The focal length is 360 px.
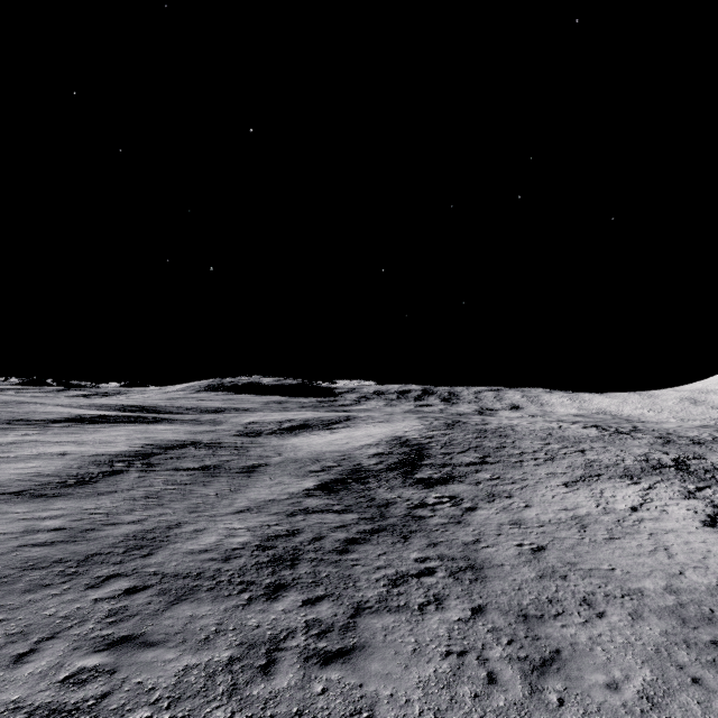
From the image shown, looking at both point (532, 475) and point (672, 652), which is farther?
point (532, 475)

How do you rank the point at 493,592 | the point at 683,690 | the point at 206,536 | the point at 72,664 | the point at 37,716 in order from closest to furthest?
the point at 37,716, the point at 72,664, the point at 683,690, the point at 493,592, the point at 206,536

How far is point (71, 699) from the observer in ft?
17.7

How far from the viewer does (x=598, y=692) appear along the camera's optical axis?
6.55 m

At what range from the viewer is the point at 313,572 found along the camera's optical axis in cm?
1016

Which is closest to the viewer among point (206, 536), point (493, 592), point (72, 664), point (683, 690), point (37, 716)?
point (37, 716)

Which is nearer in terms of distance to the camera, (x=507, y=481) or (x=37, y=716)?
(x=37, y=716)

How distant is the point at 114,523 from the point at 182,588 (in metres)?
5.50

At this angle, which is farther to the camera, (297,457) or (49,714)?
(297,457)

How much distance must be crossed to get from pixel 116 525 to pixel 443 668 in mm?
11178

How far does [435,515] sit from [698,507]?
1427cm

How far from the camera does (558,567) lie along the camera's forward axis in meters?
11.8

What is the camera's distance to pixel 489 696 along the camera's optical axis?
20.4 ft

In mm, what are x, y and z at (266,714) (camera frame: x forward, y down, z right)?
(5461, 5401, -1408)

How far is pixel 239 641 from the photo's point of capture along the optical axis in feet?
23.0

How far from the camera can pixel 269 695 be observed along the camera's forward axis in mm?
5812

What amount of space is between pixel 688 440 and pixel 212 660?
47870 mm

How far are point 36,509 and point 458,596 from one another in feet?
48.5

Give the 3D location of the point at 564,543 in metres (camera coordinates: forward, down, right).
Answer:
(13.80, 7.09, 7.91)

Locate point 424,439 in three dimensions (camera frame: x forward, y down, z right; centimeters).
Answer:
(3469, 775, 634)

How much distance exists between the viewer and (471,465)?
25.8 m

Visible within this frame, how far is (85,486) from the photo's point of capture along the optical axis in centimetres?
1619

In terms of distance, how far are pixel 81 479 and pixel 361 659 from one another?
55.2ft
